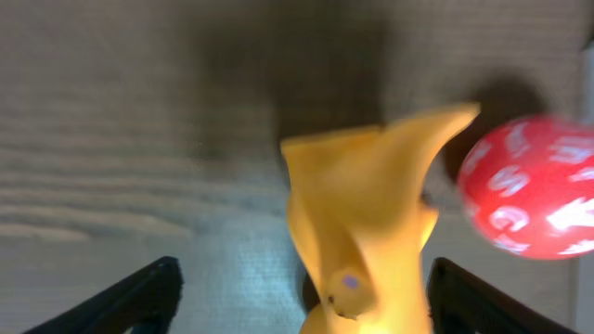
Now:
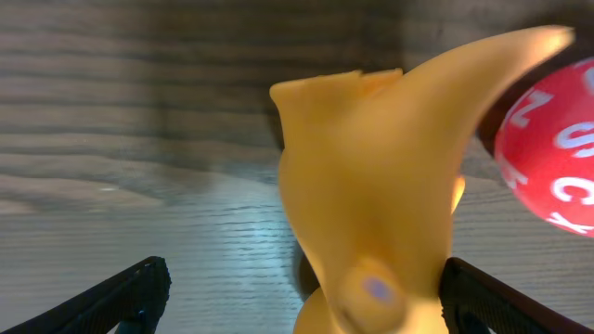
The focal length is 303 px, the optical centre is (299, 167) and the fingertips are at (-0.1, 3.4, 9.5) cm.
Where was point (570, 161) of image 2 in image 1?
[499, 199]
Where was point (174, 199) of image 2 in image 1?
[203, 230]
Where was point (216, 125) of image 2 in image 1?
[240, 171]
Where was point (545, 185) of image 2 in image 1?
[486, 217]
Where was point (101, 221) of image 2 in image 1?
[142, 246]
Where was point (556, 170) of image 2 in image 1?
[491, 206]
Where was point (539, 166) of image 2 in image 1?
[481, 203]
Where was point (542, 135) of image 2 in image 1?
[480, 180]
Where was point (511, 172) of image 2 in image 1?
[465, 207]
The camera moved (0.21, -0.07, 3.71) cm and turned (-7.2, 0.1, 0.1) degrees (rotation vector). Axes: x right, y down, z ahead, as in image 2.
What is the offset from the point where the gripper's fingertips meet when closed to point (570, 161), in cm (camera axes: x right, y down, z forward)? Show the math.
Match in image 1: (499, 199)
Lens distortion: small
Without the rotation = (499, 199) rotated by (7.2, -0.1, -0.1) degrees = (497, 160)
Parallax in x = 497 - 570 = -73 px
Pixels from centre = 497 - 299 = 198 px
Depth = (focal length · move right - pixels from centre · move ahead) / parallax = (303 · 0.21 - 198 · 3.71) / (-73) = (63.63 - 734.58) / (-73) = -670.95 / (-73) = 9.2 cm
Right of the camera ≈ 8.4 cm
Down from the camera ≈ -0.2 cm
Offset = (right, down, depth) - fingertips = (8.4, -0.2, 9.2) - (-0.1, 3.4, 9.5) = (8.5, -3.6, -0.3) cm
Between the fingers? no
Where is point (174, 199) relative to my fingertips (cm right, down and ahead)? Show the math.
Match in image 1: (203, 230)
Lens distortion: small
Without the rotation = (203, 230) rotated by (7.2, -0.1, -0.1) degrees = (204, 191)
Parallax in x = 204 - 174 = 30 px
Pixels from centre = 204 - 299 = -95 px
Depth = (focal length · move right - pixels from centre · move ahead) / parallax = (303 · 0.21 - (-95) · 3.71) / 30 = (63.63 - (-352.45)) / 30 = 416.08 / 30 = 13.9 cm
Right of the camera = (x - centre x) · depth / focal length = (174 - 299) · 13.9 / 303 = -5.7 cm
Down from the camera = (y - centre y) · depth / focal length = (199 - 167) · 13.9 / 303 = 1.5 cm
Offset = (right, down, depth) - fingertips = (-5.7, 1.5, 13.9) - (-0.1, 3.4, 9.5) = (-5.6, -1.9, 4.4) cm
Between the fingers? no
